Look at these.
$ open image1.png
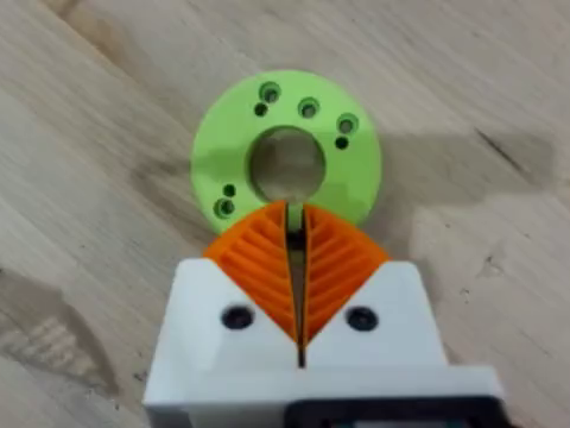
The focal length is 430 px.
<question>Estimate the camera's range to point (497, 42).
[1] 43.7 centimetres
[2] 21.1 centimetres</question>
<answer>2</answer>
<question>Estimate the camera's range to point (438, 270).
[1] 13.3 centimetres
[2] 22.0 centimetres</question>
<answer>2</answer>
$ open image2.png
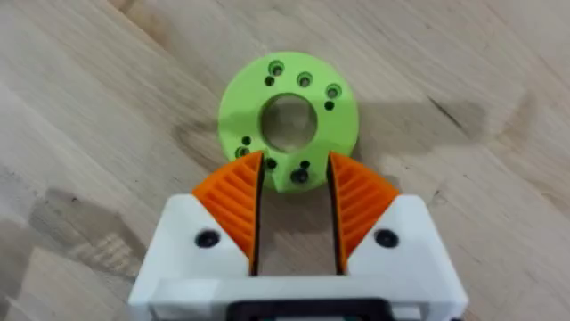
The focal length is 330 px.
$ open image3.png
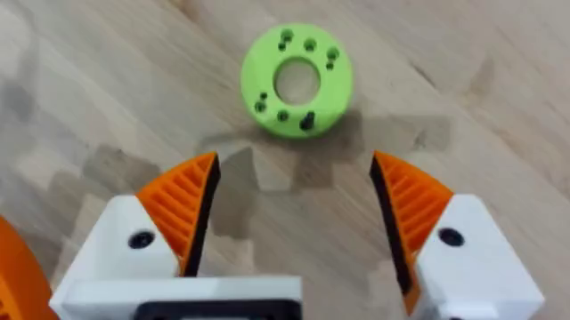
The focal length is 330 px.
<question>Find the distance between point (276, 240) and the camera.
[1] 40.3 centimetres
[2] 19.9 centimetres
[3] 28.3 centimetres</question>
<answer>3</answer>
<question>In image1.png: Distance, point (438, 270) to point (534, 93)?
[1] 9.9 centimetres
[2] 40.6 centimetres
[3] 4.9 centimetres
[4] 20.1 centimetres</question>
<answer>1</answer>
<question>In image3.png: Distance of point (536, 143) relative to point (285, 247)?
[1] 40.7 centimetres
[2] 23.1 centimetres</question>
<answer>2</answer>
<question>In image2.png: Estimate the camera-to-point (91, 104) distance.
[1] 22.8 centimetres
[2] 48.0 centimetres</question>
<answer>1</answer>
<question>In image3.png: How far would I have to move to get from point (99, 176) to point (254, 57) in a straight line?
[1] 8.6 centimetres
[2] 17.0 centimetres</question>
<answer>2</answer>
